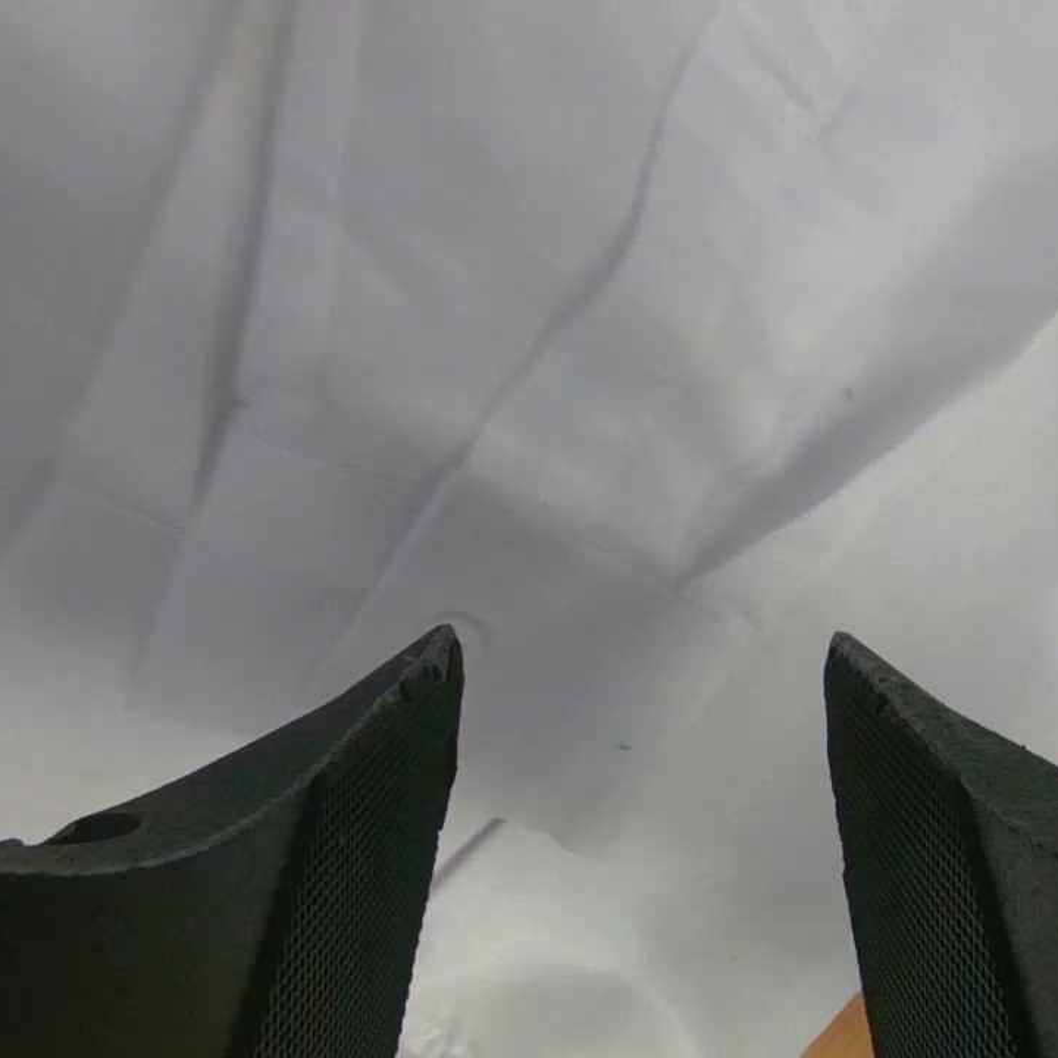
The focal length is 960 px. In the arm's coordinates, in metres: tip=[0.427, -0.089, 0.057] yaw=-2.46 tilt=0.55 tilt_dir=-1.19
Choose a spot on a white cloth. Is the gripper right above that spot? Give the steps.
White cloth: at (667, 335)
Where the gripper would land: (601, 554)
Error right in the picture ~ 0.013 m
Error up in the picture ~ 0.043 m
Picture right, in the arm's axes = (cos(yaw), sin(yaw)) = (cos(-2.46), sin(-2.46)) = (-0.777, -0.630)
Picture up, in the arm's axes = (-sin(yaw), cos(yaw)) = (0.630, -0.777)
Move = error right * picture right + error up * picture up = 0.013 * (-0.777, -0.630) + 0.043 * (0.630, -0.777) = (0.017, -0.042) m
Target = tip + move = (0.427, -0.089) + (0.017, -0.042) = (0.444, -0.131) m
Distance to move = sqrt(0.017**2 + (-0.042)**2) = 0.045 m
Lined up (within 0.02 m)? 0.045 >= 0.02, so no
